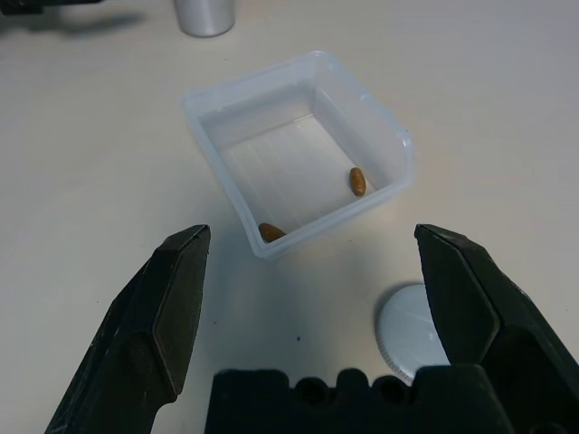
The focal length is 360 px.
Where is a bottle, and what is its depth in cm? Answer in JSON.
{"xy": [204, 18], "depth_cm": 32.6}
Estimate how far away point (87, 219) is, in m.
0.23
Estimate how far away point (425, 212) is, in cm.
23.4
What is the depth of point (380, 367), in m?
0.18
